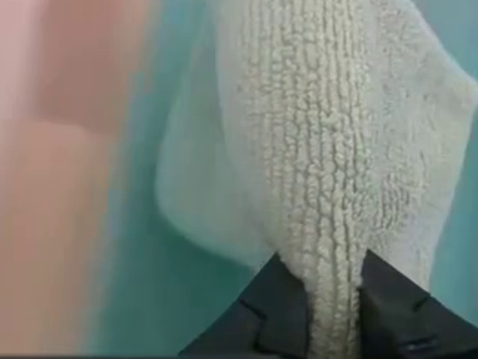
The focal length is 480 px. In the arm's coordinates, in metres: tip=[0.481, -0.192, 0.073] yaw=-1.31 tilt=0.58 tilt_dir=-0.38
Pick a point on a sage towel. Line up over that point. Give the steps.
Sage towel: at (330, 128)
Going straight down, the gripper lands at: (215, 240)
Error right in the picture ≈ -0.006 m (measured in the arm's xy plane; from this camera angle, the point appears right of the landing spot)
Error up in the picture ≈ 0.025 m
Picture right, in the arm's axes = (cos(yaw), sin(yaw)) = (cos(-1.31), sin(-1.31)) = (0.258, -0.966)
Picture up, in the arm's axes = (-sin(yaw), cos(yaw)) = (0.966, 0.258)
Move = error right × picture right + error up × picture up = -0.006 × (0.258, -0.966) + 0.025 × (0.966, 0.258) = (0.023, 0.012) m
Target = tip + move = (0.481, -0.192) + (0.023, 0.012) = (0.504, -0.180) m
Length of the move = √(0.023² + 0.012²) = 0.026 m
Lined up already (within 0.02 m)? 0.026 ≥ 0.02, so no
